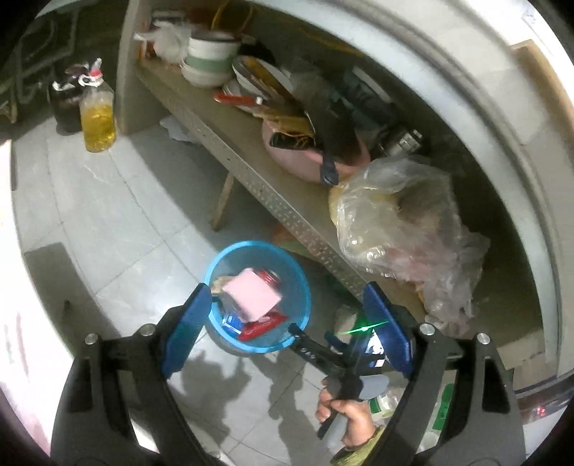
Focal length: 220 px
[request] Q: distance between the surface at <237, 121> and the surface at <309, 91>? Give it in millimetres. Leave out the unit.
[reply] 210
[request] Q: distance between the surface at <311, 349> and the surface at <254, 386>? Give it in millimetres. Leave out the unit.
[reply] 408
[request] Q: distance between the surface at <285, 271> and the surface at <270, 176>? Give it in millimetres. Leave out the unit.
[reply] 244
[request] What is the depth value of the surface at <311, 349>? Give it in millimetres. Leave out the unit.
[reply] 273
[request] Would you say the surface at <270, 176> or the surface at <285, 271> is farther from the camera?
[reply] surface at <285, 271>
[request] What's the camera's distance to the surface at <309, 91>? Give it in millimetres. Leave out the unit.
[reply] 510
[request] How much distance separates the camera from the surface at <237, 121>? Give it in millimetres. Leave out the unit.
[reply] 496
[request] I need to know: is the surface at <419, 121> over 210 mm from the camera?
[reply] yes
